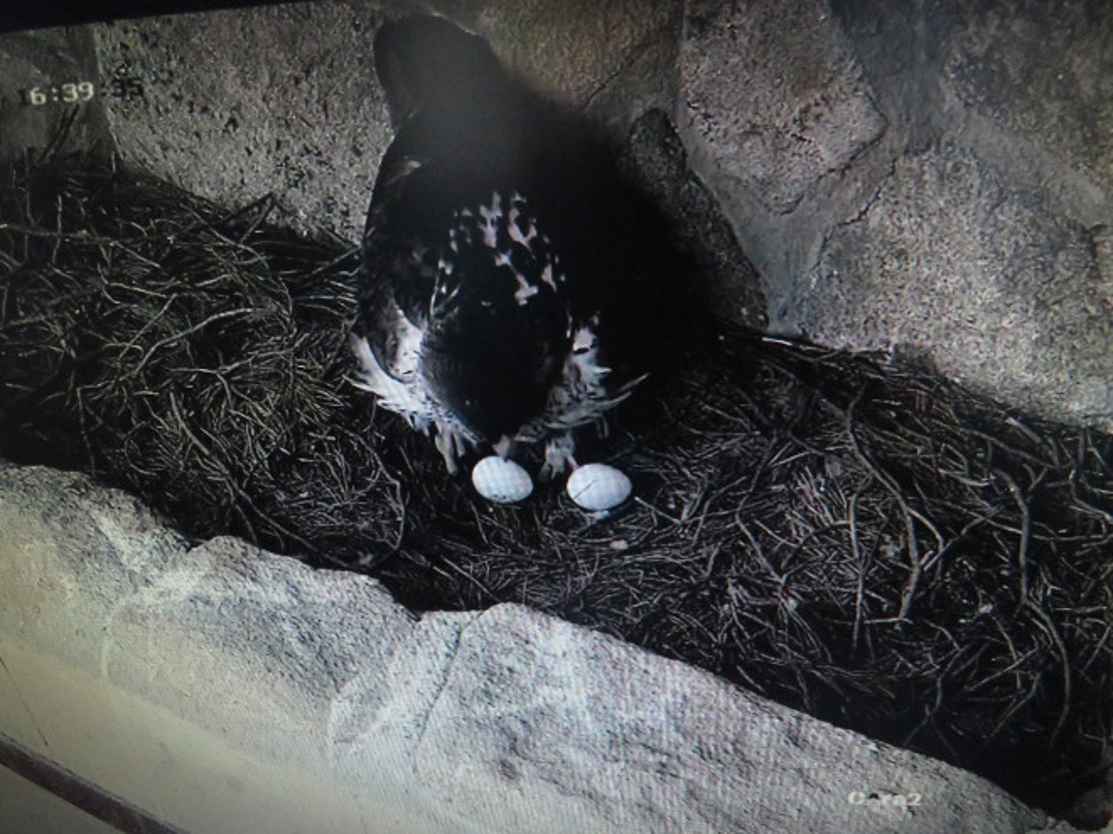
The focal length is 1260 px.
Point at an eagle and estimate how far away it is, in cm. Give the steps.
Pixel: (498, 256)
Opposite edges: (444, 21), (545, 479)
Span in pixels = sqrt((545 - 444)**2 + (479 - 21)**2) = 469 px
Real span ~ 53.3 cm
Distance from the camera = focal length * real span / span in pixels = 1260 * 53.3 / 469 = 143.2 cm
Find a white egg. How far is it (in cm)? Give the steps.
Pixel: (599, 487)
Opposite edges: (569, 486), (633, 489)
Span in pixels = sqrt((633 - 569)**2 + (489 - 486)**2) = 64 px
Real span ~ 7.4 cm
Distance from the camera = focal length * real span / span in pixels = 1260 * 7.4 / 64 = 145.7 cm
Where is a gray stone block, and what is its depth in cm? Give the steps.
Pixel: (972, 287)
Opposite edges: (840, 226), (1110, 354)
Span in pixels = sqrt((1110 - 840)**2 + (354 - 226)**2) = 299 px
Real span ~ 32.3 cm
Distance from the camera = focal length * real span / span in pixels = 1260 * 32.3 / 299 = 136.1 cm
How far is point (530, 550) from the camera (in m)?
1.426
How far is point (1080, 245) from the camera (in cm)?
126.7
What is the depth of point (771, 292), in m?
1.546
